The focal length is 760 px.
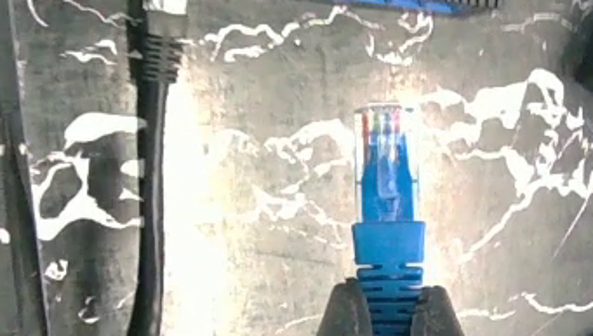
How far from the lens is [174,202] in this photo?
0.265 meters

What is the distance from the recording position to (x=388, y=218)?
0.137m

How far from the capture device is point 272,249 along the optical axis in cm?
27.8

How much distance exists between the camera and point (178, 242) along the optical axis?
266mm

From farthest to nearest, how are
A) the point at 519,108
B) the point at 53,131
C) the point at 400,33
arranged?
the point at 519,108 > the point at 400,33 > the point at 53,131

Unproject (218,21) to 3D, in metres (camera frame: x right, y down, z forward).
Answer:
(-0.026, -0.050, 0.268)

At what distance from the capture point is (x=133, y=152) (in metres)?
0.260

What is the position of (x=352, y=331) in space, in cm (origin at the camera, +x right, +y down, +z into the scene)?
(0.9, 2.5, 11.3)

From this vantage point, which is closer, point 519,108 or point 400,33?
point 400,33

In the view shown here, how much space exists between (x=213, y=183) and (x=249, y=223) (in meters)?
0.019

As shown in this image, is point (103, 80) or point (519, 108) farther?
point (519, 108)

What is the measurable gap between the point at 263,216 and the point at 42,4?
0.099 m

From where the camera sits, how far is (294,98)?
0.279m

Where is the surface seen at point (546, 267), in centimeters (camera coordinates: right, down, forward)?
(11.2, 4.4, 32.4)

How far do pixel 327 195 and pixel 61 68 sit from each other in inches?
3.95

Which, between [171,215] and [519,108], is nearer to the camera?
[171,215]

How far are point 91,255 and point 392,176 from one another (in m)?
0.147

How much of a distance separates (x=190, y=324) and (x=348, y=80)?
10.5cm

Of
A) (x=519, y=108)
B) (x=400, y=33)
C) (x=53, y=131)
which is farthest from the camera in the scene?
(x=519, y=108)

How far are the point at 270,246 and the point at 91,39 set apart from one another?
92 mm

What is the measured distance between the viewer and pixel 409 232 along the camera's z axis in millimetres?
137

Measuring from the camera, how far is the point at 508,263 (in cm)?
31.6

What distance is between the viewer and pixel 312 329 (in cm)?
28.4
